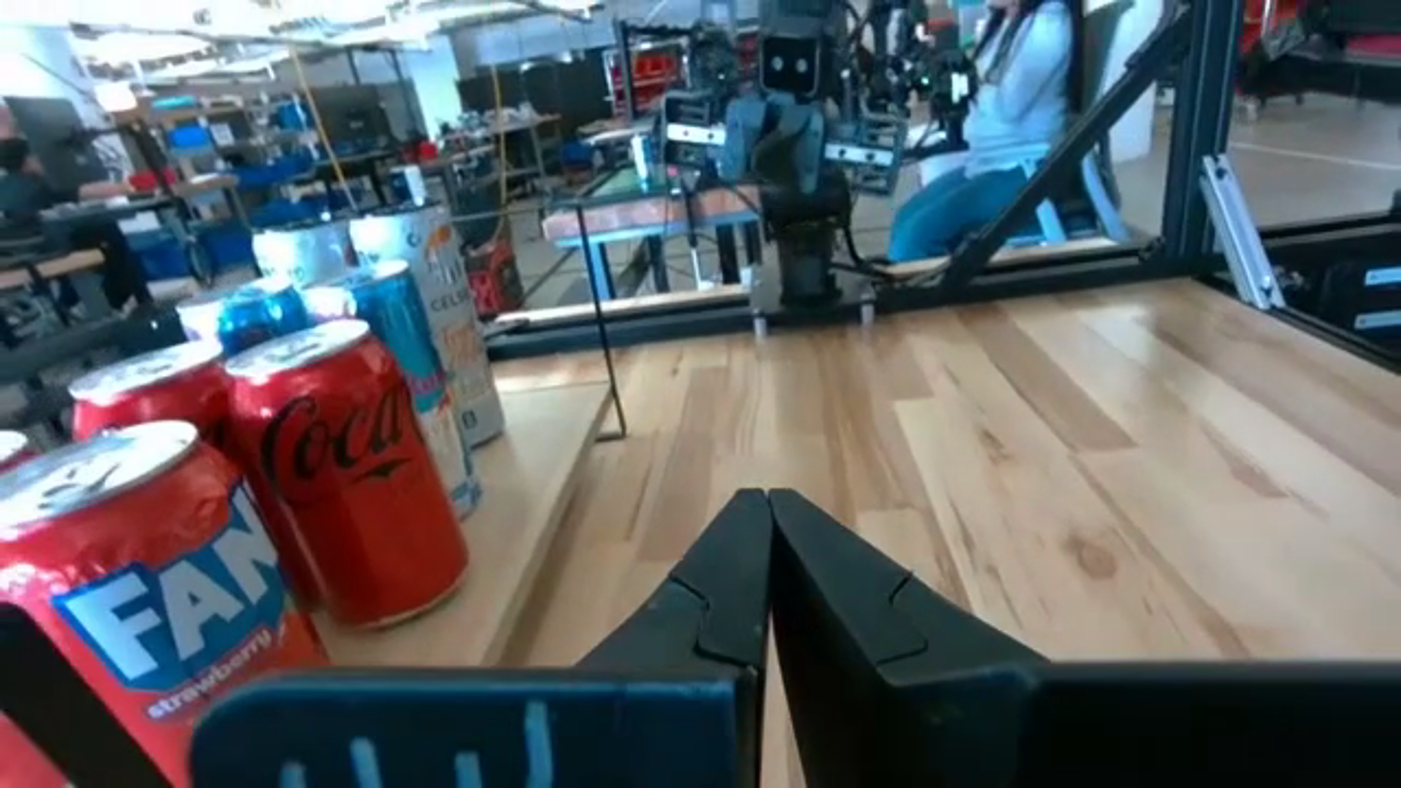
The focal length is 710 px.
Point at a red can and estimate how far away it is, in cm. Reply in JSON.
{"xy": [322, 406], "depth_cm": 26.5}
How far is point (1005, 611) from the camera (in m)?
0.326
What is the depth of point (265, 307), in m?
0.343
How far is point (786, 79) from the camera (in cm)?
52.3
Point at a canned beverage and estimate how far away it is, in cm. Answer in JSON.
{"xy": [250, 314], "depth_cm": 33.8}
